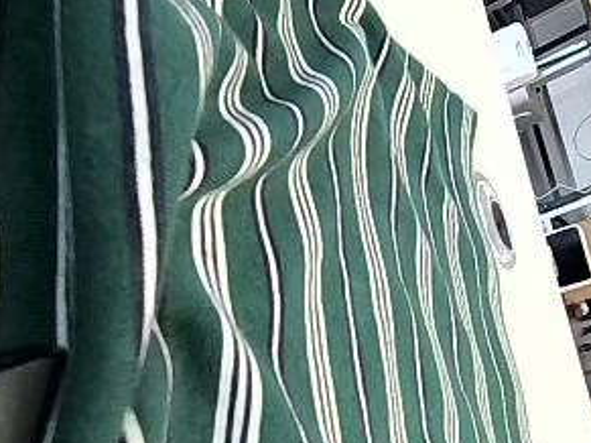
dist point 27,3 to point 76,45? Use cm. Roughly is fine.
~1 cm
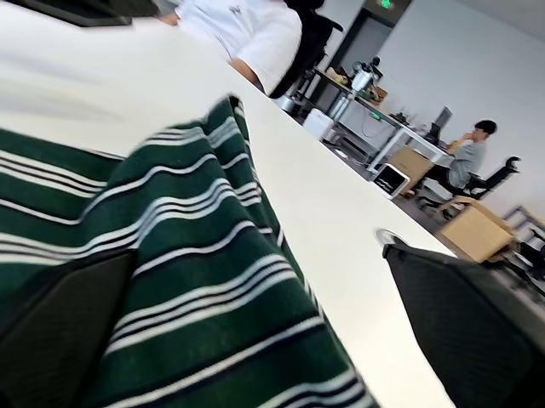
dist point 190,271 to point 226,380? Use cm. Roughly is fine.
~4 cm
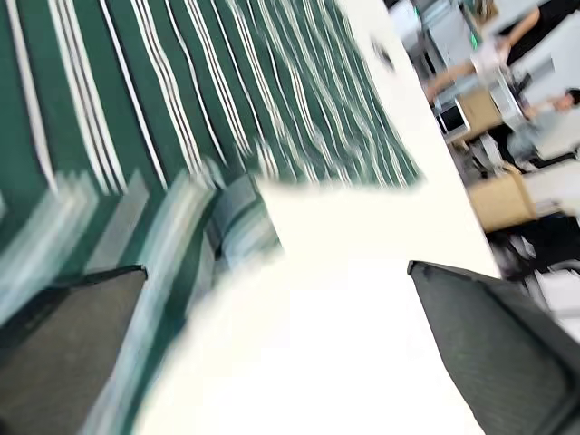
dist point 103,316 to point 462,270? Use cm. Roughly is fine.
~10 cm
